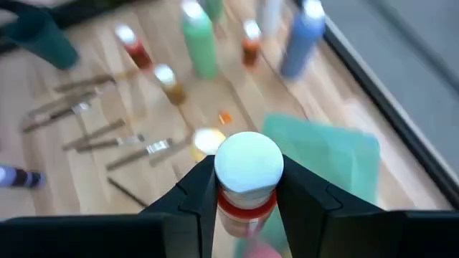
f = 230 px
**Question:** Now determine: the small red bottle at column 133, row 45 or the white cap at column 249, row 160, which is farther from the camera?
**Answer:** In terms of distance to the camera, between the small red bottle at column 133, row 45 and the white cap at column 249, row 160 the larger belongs to the small red bottle.

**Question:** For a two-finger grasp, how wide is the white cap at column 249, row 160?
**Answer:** To fit around the white cap at column 249, row 160, the fingers should spread 2.6 cm.

